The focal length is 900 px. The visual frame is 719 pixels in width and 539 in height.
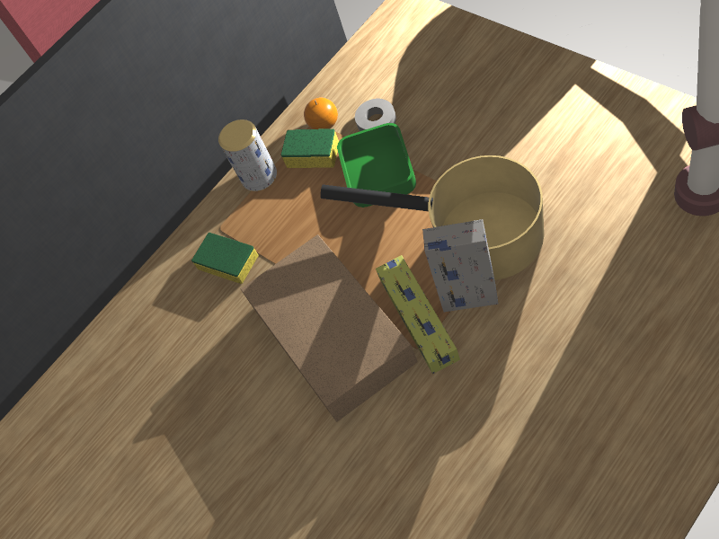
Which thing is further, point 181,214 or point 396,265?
point 181,214

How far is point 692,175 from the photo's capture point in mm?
1312

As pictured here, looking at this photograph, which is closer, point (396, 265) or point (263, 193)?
point (396, 265)

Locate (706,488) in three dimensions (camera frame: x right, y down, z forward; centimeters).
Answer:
(44.6, 28.1, 115.6)

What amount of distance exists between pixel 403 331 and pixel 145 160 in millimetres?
693

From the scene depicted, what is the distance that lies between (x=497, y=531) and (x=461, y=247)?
379 millimetres

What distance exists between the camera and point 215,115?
1.852 metres

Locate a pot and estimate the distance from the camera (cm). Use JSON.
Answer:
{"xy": [474, 198], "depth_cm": 145.6}

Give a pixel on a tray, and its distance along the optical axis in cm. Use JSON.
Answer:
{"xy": [377, 161], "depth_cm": 154.1}

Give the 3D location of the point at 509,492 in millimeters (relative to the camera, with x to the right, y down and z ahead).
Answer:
(201, 300, 1209)

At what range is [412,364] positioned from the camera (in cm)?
132.8

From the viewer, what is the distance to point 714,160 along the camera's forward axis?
1.261 meters

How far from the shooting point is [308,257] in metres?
1.399

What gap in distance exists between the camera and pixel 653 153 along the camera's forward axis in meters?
1.430

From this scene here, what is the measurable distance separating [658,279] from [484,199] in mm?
299

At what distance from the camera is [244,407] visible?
4.476ft

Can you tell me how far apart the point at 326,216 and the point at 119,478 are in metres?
0.530

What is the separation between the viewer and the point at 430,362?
4.228 feet

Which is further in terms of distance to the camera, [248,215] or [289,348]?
[248,215]
